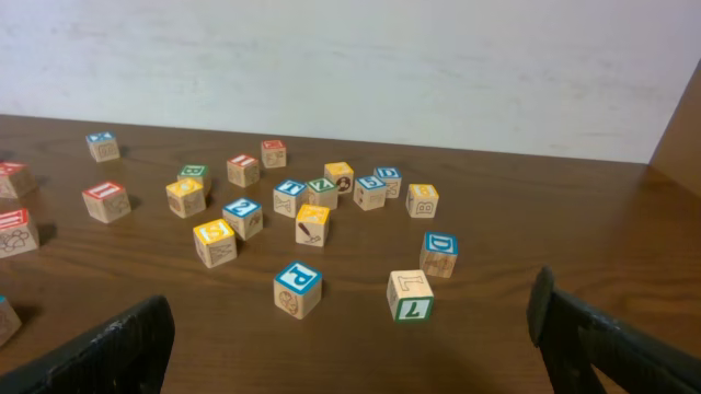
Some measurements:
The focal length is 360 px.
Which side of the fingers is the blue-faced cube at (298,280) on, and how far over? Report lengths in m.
Left 0.041 meters
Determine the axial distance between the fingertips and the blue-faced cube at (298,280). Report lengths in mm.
165 millimeters
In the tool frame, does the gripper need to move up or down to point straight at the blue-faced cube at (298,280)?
Down
